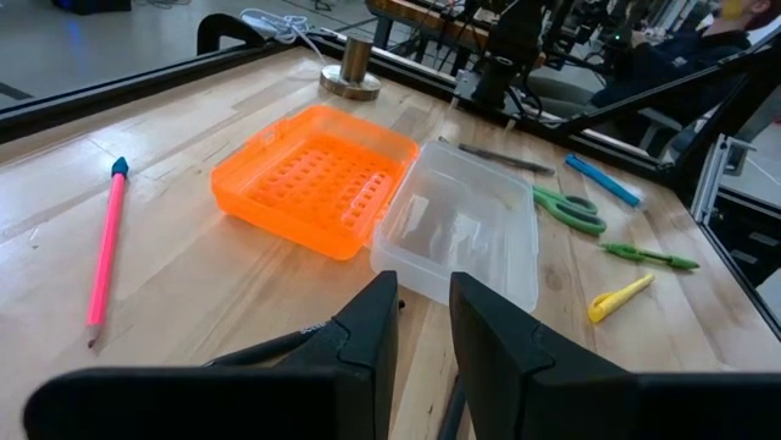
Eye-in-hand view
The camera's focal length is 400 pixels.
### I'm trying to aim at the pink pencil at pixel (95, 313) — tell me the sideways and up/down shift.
Left: 178 mm and down: 67 mm

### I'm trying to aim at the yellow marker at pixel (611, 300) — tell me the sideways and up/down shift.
Right: 192 mm and down: 136 mm

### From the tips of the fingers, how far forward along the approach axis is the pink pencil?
92 mm

